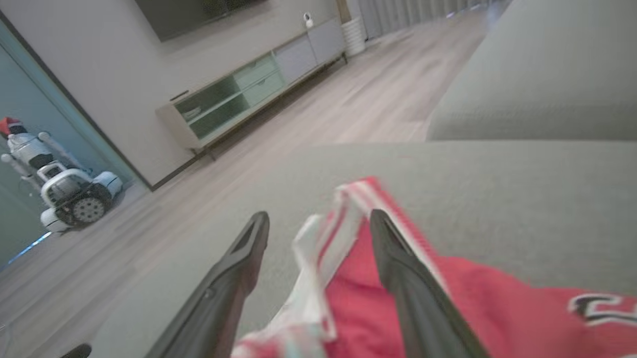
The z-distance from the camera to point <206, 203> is 1424mm.
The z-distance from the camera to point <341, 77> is 2549mm.
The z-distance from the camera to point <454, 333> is 54mm.
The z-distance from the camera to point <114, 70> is 1768mm.
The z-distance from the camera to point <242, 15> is 2355mm.
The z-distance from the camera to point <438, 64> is 1748mm.
